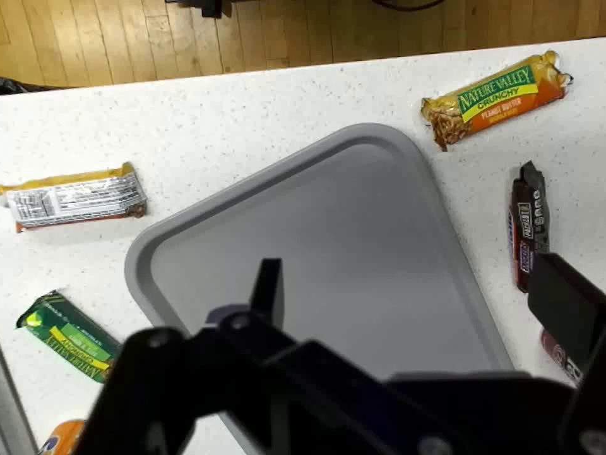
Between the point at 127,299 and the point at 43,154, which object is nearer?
the point at 43,154

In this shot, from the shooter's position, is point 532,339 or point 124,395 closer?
point 124,395

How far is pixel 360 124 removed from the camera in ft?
1.311

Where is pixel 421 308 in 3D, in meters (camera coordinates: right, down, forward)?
(0.124, 0.084, 0.476)

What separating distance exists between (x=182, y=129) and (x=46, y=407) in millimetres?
349

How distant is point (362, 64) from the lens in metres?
0.399

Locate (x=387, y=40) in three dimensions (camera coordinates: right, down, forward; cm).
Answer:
(22.3, -49.5, 120.5)

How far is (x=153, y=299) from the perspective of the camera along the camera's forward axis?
46.3cm

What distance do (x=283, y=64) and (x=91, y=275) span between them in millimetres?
917

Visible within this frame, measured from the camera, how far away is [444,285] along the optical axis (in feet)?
1.532

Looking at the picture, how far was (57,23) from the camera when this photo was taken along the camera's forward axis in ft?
3.917

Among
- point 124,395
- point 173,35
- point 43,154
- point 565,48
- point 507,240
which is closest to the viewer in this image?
point 124,395

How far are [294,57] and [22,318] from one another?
96.7 cm

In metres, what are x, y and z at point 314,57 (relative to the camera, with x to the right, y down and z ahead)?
(0.032, -0.453, 1.221)

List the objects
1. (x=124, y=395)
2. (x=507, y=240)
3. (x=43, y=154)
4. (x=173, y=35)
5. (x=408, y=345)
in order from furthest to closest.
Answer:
(x=173, y=35), (x=408, y=345), (x=507, y=240), (x=43, y=154), (x=124, y=395)

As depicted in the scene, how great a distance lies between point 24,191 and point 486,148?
0.417m

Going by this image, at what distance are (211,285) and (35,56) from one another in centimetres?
109.0

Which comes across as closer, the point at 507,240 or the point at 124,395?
the point at 124,395

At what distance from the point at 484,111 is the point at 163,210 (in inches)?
11.98

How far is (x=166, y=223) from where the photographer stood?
1.405ft

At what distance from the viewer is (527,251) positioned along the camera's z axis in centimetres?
43.1

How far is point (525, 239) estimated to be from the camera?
1.400ft

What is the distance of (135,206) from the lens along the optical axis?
0.426 meters
